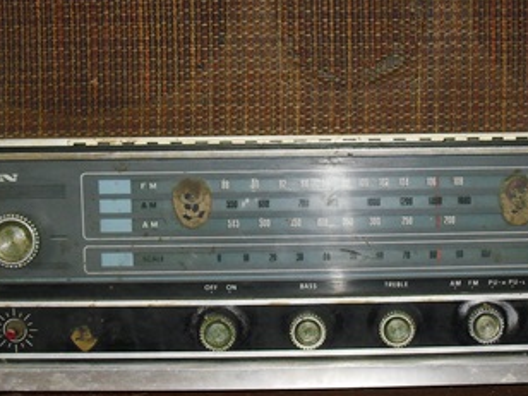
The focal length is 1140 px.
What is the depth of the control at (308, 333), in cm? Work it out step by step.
Edges: (308, 311), (308, 350)
Actual span ≈ 2.6 cm
Apparent span = 350 - 311 = 39 px
Depth = focal length * actual span / apparent span = 1140 * 2.6 / 39 = 76.0 cm
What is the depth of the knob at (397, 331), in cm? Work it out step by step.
Edges: (377, 329), (416, 329)
Actual span ≈ 2.5 cm
Apparent span = 416 - 377 = 39 px
Depth = focal length * actual span / apparent span = 1140 * 2.5 / 39 = 73.1 cm
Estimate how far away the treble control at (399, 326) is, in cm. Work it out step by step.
Edges: (398, 309), (398, 348)
Actual span ≈ 2.5 cm
Apparent span = 348 - 309 = 39 px
Depth = focal length * actual span / apparent span = 1140 * 2.5 / 39 = 73.1 cm
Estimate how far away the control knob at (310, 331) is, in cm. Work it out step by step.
Edges: (308, 311), (308, 351)
Actual span ≈ 2.6 cm
Apparent span = 351 - 311 = 40 px
Depth = focal length * actual span / apparent span = 1140 * 2.6 / 40 = 74.1 cm
